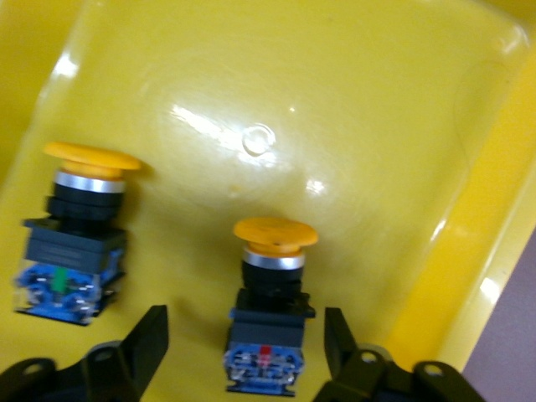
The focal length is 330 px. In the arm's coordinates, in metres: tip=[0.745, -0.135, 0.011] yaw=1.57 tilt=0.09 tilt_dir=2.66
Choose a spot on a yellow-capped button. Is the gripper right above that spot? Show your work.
Yellow-capped button: at (266, 314)
Where the gripper would land: (248, 320)
Error right in the image ≈ 0.009 m
Error up in the image ≈ 0.011 m
Image right, in the arm's axes = (cos(yaw), sin(yaw)) = (cos(1.57), sin(1.57)) = (0.001, 1.000)
Image up, in the arm's axes = (-sin(yaw), cos(yaw)) = (-1.000, 0.001)
Move = error right × image right + error up × image up = 0.009 × (0.001, 1.000) + 0.011 × (-1.000, 0.001) = (-0.011, 0.009) m
Target = tip + move = (0.745, -0.135) + (-0.011, 0.009) = (0.734, -0.126) m
Length of the move = √((-0.011)² + 0.009²) = 0.014 m
Lined up (within 0.02 m)? 0.014 < 0.02, so yes
